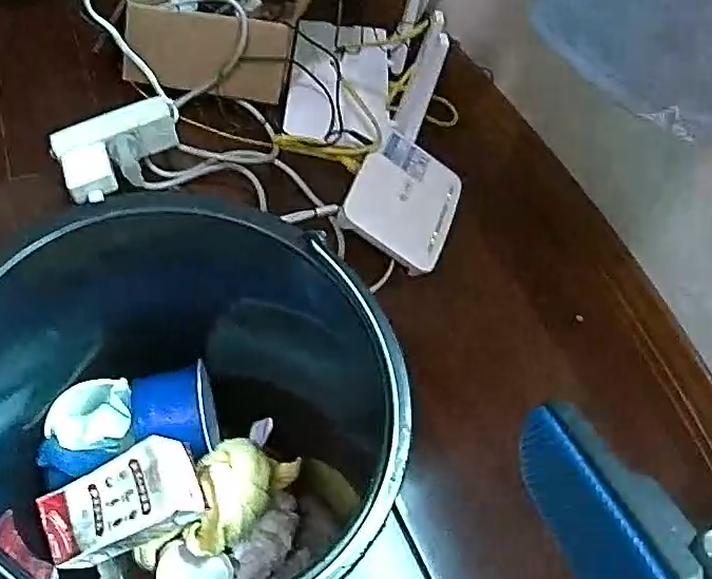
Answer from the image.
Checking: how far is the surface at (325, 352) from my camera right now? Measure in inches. 15 inches
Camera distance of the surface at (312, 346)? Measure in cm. 40 centimetres
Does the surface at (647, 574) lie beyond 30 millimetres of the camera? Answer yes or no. yes
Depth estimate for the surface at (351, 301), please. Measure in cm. 34 centimetres
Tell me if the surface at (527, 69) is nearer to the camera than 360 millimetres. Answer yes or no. no
